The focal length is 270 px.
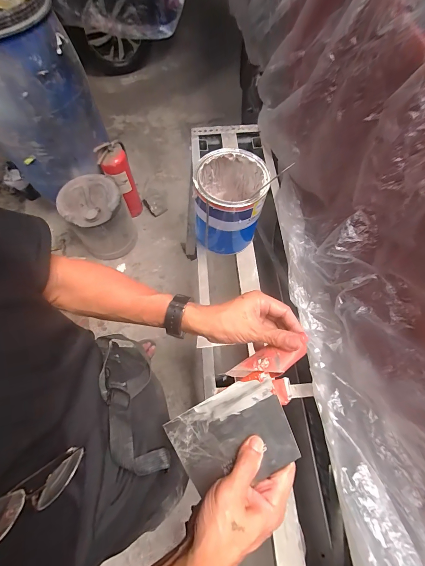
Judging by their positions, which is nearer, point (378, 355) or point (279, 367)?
point (279, 367)

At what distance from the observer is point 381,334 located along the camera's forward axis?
478 mm

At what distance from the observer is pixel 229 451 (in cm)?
31.6

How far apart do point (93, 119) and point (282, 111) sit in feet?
3.162

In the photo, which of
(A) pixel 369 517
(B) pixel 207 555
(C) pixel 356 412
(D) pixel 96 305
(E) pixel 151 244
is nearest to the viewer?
(B) pixel 207 555

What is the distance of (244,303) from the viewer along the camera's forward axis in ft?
1.176

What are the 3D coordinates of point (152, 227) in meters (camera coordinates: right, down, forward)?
(-0.396, -0.375, 1.775)

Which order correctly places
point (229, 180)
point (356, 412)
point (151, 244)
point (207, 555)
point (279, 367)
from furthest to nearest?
point (151, 244) → point (229, 180) → point (356, 412) → point (279, 367) → point (207, 555)

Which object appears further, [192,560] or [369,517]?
[369,517]

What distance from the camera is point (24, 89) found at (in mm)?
1046

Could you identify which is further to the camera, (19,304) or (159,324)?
(159,324)

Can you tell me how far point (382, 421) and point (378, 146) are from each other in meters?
0.497

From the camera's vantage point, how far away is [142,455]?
34.0 centimetres

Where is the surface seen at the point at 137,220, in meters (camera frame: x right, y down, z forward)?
(-0.509, -0.433, 1.816)

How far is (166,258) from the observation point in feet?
5.433

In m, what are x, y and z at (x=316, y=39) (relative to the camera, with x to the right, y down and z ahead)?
(0.269, -0.636, 0.679)

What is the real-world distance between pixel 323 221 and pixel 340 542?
74.0 cm

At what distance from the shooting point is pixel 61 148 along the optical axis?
1242 mm

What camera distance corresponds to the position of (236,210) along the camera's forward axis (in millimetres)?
557

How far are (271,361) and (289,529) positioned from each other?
0.408m

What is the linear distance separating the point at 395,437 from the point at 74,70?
5.395 feet

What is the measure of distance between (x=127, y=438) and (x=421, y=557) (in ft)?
1.460

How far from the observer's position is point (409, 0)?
0.408 metres
